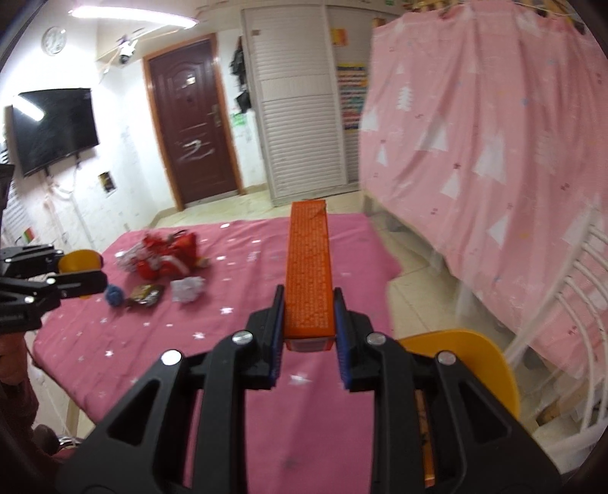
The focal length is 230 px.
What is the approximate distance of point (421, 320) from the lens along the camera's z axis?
99.5cm

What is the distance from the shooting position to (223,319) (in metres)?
0.227

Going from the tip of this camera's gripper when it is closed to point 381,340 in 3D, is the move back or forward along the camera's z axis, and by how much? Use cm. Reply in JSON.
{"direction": "back", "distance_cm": 5.2}

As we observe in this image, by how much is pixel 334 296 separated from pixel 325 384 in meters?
0.099

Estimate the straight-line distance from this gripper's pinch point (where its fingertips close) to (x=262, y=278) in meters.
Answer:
0.160

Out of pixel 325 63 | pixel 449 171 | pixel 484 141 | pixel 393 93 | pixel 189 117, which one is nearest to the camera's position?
pixel 484 141

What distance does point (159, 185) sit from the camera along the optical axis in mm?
2426

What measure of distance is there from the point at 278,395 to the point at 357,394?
0.062m

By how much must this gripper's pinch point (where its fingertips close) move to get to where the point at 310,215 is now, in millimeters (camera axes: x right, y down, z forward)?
(0, -51, 15)

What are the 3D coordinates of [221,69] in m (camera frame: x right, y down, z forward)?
(-0.949, -1.858, 1.932)

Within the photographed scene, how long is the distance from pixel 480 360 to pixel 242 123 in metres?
2.729

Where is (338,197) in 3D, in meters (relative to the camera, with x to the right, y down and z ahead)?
(0.298, -0.416, 2.297)

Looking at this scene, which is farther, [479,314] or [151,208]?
[151,208]

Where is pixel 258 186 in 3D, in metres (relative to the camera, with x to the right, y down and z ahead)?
(-0.607, -0.642, 2.760)

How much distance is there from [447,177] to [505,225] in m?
0.401

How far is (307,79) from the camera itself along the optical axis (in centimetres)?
173.9

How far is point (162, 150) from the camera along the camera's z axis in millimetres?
2228

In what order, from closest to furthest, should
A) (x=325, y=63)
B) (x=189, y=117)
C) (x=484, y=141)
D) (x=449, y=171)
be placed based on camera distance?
1. (x=484, y=141)
2. (x=449, y=171)
3. (x=325, y=63)
4. (x=189, y=117)

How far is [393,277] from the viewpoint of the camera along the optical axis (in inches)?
16.38

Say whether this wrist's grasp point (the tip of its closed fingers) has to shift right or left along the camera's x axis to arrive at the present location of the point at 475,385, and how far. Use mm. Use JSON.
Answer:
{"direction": "right", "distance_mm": 51}

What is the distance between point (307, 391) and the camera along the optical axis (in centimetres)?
15.4

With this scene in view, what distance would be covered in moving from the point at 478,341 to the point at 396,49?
1565 millimetres

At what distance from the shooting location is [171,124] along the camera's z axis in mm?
2155

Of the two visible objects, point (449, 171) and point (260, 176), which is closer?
point (449, 171)

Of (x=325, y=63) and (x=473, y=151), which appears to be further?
(x=325, y=63)

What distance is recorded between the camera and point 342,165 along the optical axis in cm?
225.0

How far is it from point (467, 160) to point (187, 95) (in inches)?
107.91
